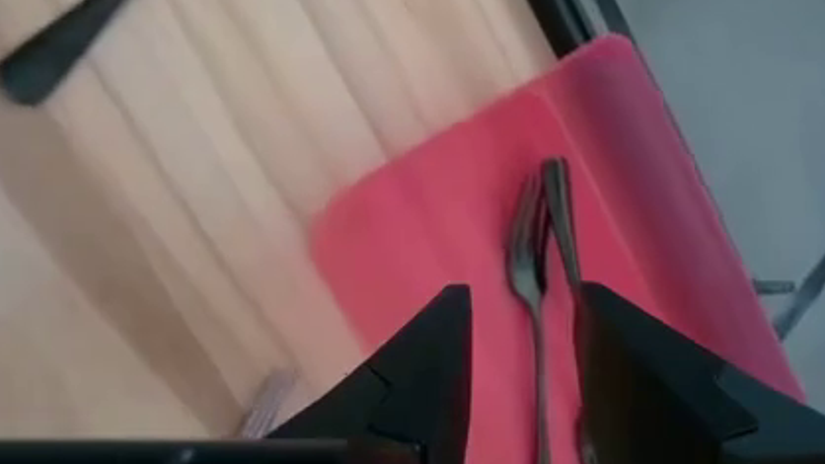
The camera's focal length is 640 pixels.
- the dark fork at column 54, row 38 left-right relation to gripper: Left
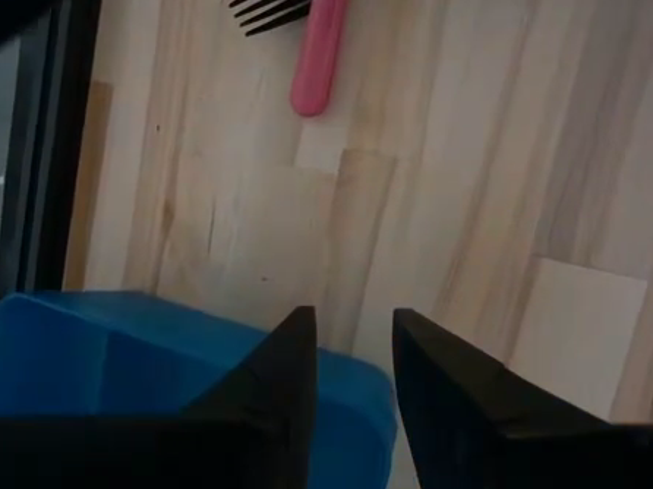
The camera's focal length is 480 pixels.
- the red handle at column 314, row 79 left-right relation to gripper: Left
